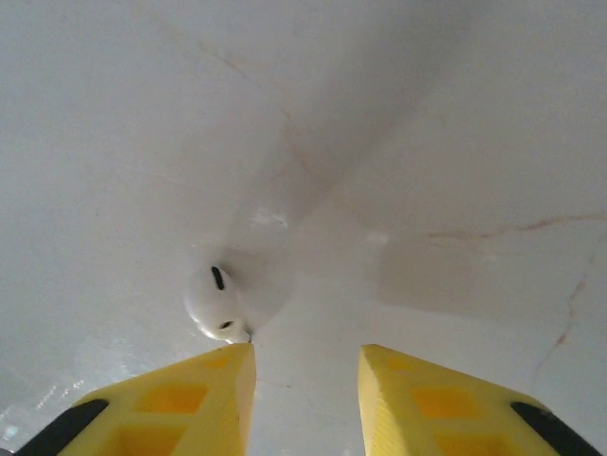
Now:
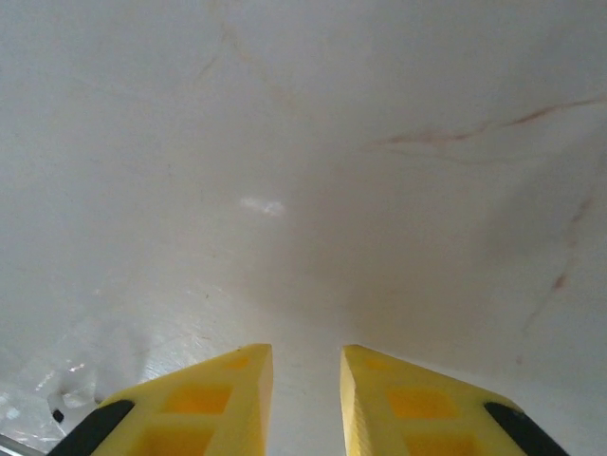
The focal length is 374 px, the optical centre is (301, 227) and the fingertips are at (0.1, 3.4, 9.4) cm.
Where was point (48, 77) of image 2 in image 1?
[131, 172]
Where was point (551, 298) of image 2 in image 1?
[555, 352]
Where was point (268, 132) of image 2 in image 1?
[326, 226]
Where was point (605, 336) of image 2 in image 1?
[599, 380]
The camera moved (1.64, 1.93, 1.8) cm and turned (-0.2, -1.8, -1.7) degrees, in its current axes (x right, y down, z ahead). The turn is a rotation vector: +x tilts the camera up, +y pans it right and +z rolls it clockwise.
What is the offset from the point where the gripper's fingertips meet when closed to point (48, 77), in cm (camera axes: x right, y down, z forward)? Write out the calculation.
Match in image 1: (131, 172)
Lens distortion: small
Without the rotation = (131, 172) rotated by (0.2, 1.8, 1.7) degrees = (147, 167)
Shift in x = 147 − 48 = 99 px
Pixels from centre = 147 − 301 = -154 px
Depth = (focal length × move right − pixels from centre × move ahead) / shift = (374 × 1.64 − (-154) × 1.8) / 99 = (613.36 − (-277.2)) / 99 = 890.56 / 99 = 9.0 cm
Right of the camera ≈ -6.2 cm
Down from the camera ≈ -3.7 cm
From the fingertips = (right, down, depth) − fingertips = (-6.2, -3.7, 9.0) − (0.1, 3.4, 9.4) = (-6.3, -7.1, -0.4) cm
Between the fingers? no
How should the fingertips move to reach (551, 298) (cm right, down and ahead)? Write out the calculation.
Match in image 1: (555, 352)
Lens distortion: small
Without the rotation = (555, 352) rotated by (0.2, 1.8, 1.7) degrees = (568, 361)
Shift in y = 361 − 298 = 63 px
Pixels from centre = 361 − 227 = 134 px
Depth = (focal length × move down − pixels from centre × move ahead) / shift = (374 × 1.93 − 134 × 1.8) / 63 = (721.82 − 241.2) / 63 = 480.62 / 63 = 7.6 cm
Right of the camera = (x − centre x) × depth / focal length = (551 − 301) × 7.6 / 374 = 5.1 cm
Down from the camera = (y − centre y) × depth / focal length = (298 − 227) × 7.6 / 374 = 1.4 cm
From the fingertips = (right, down, depth) − fingertips = (5.1, 1.4, 7.6) − (0.1, 3.4, 9.4) = (5.0, -2.0, -1.8) cm
Between the fingers? no
